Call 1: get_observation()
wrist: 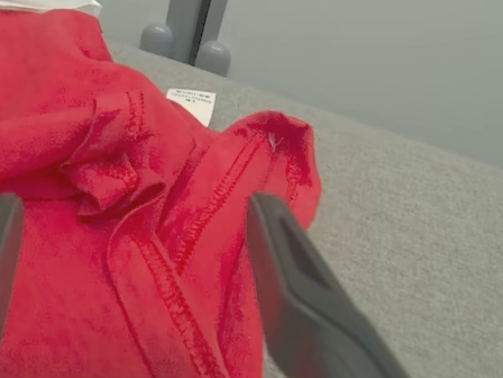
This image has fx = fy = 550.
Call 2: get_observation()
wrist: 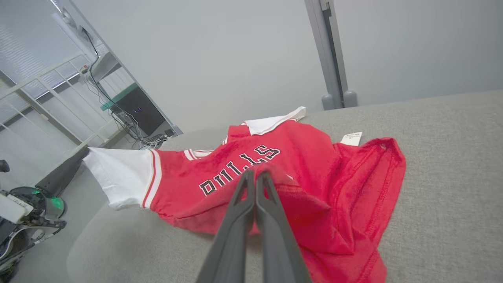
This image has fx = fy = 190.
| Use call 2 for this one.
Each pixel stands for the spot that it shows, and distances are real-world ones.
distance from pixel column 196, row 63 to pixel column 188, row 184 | 66 cm |
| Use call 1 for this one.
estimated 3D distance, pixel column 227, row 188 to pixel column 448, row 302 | 10 cm |
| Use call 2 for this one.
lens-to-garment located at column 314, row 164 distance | 25 cm |
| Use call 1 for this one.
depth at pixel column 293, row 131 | 27 cm |
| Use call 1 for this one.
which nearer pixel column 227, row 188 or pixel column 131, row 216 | Pixel column 131, row 216 |
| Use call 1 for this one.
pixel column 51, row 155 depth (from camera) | 17 cm |
